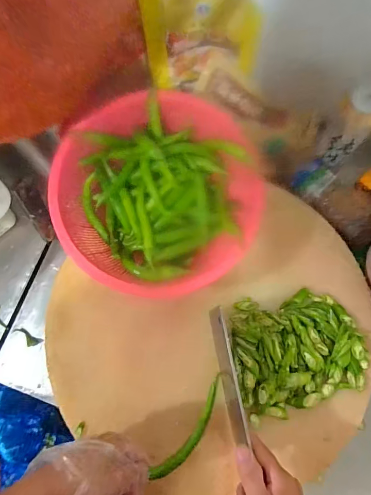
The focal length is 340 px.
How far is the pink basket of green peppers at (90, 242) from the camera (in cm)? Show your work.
Edges: (47, 194), (265, 194)
True size ≈ 30.4 cm
Size in pixels = 265 - 47 = 218 px
Distance from the camera = focal length * true size / size in pixels = 340 * 30.4 / 218 = 47.4 cm
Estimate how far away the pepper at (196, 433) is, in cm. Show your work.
Edges: (218, 380), (148, 478)
True size ≈ 15.3 cm
Size in pixels = sqrt((218 - 148)^2 + (478 - 380)^2) = 120 px
Distance from the camera = focal length * true size / size in pixels = 340 * 15.3 / 120 = 43.4 cm
